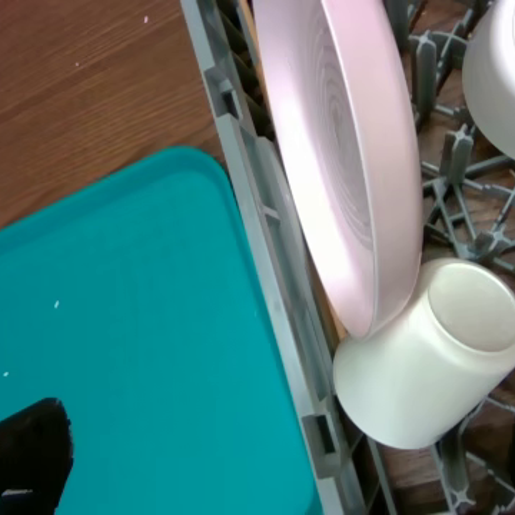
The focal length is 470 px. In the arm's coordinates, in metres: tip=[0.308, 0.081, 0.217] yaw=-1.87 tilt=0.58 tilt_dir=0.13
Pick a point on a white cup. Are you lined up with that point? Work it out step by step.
White cup: at (418, 372)
Where the gripper would land: (361, 354)
Offset right in the picture ≈ 0.026 m
Offset up in the picture ≈ -0.005 m
Picture right, in the arm's axes = (cos(yaw), sin(yaw)) = (cos(-1.87), sin(-1.87)) = (-0.295, -0.956)
Picture up, in the arm's axes = (-sin(yaw), cos(yaw)) = (0.956, -0.295)
Move = offset right × picture right + offset up × picture up = 0.026 × (-0.295, -0.956) + (-0.005) × (0.956, -0.295) = (-0.012, -0.023) m
Target = tip + move = (0.308, 0.081) + (-0.012, -0.023) = (0.296, 0.058) m
Distance to move = √((-0.012)² + (-0.023)²) = 0.026 m
Lined up (within 0.02 m)? 0.026 ≥ 0.02, so no
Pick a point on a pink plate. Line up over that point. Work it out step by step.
Pink plate: at (336, 140)
Where the gripper would land: (361, 354)
Offset right in the picture ≈ -0.014 m
Offset up in the picture ≈ 0.108 m
Picture right, in the arm's axes = (cos(yaw), sin(yaw)) = (cos(-1.87), sin(-1.87)) = (-0.295, -0.956)
Picture up, in the arm's axes = (-sin(yaw), cos(yaw)) = (0.956, -0.295)
Move = offset right × picture right + offset up × picture up = -0.014 × (-0.295, -0.956) + 0.108 × (0.956, -0.295) = (0.107, -0.018) m
Target = tip + move = (0.308, 0.081) + (0.107, -0.018) = (0.415, 0.063) m
Distance to move = √(0.107² + (-0.018)²) = 0.109 m
Lined up before the move (within 0.02 m)? 0.109 ≥ 0.02, so no
